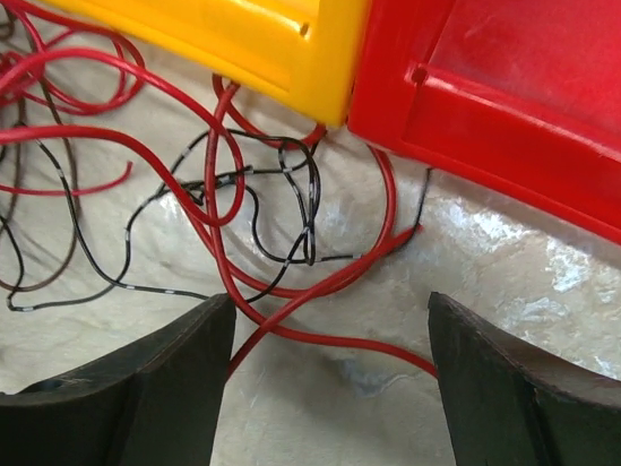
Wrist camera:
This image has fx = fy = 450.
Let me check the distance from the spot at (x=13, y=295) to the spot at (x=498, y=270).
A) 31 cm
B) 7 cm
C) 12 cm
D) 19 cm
D
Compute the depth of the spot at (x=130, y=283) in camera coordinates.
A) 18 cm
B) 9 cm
A
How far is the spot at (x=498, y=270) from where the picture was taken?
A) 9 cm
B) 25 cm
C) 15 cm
C
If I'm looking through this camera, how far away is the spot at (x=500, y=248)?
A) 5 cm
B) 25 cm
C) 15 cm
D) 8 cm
C
